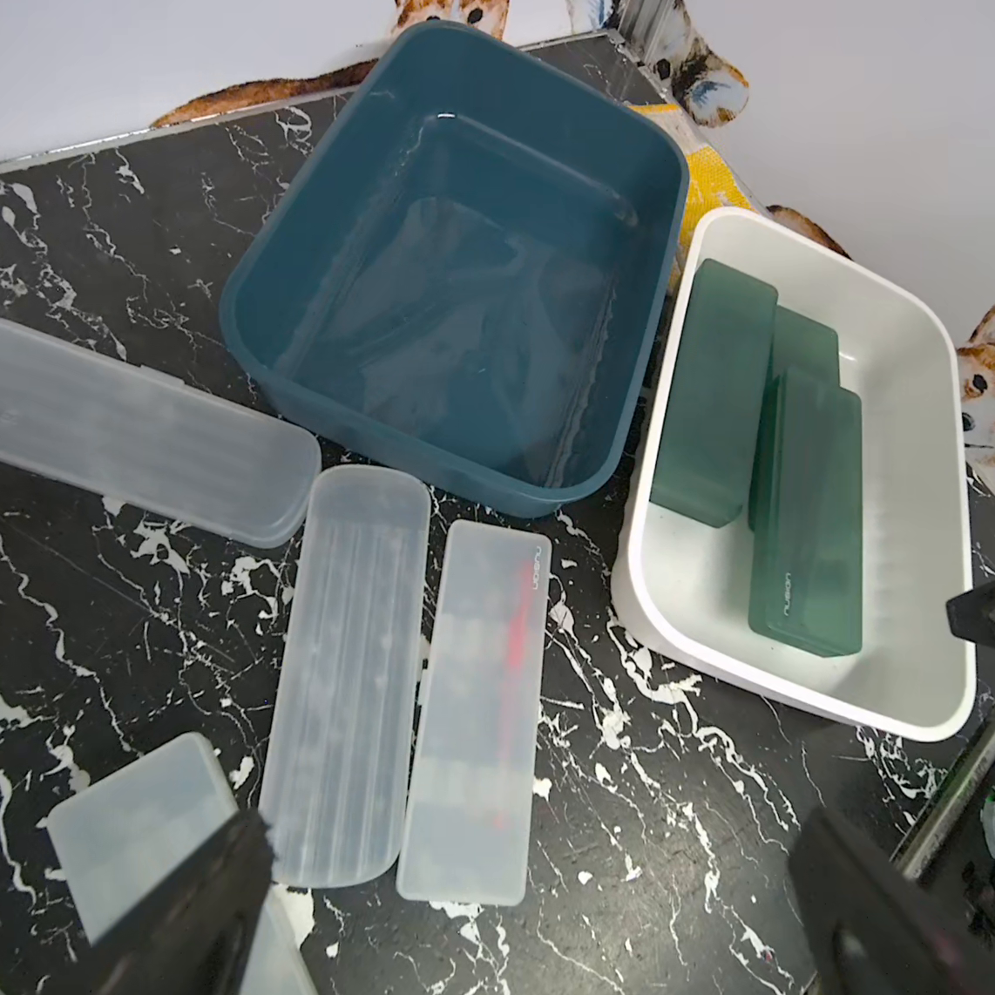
Query: Hit the white storage box located at (x=903, y=687) from its left side, as seen in the image: would it move toward the picture's middle?
Result: no
Query: I want a half-size crop that excludes the white storage box located at (x=903, y=687). Which half do I discard, right or left?
Result: right
